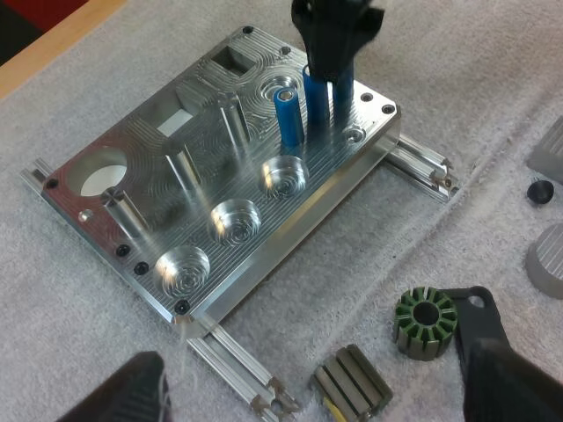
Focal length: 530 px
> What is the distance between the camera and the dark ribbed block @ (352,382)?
Roughly 332 mm
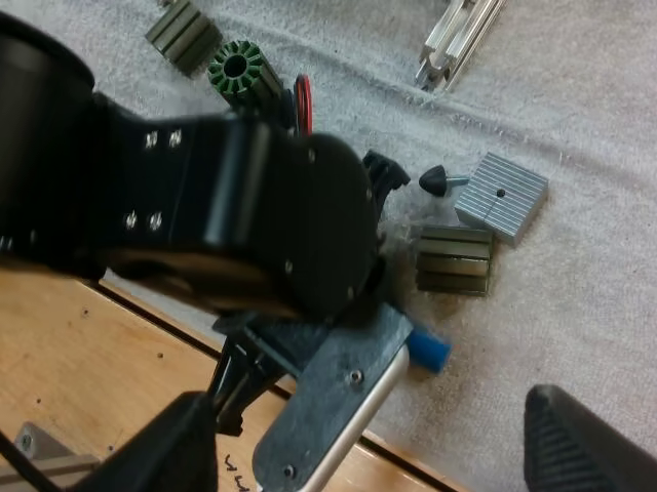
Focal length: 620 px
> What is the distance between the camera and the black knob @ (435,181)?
Roughly 392 mm
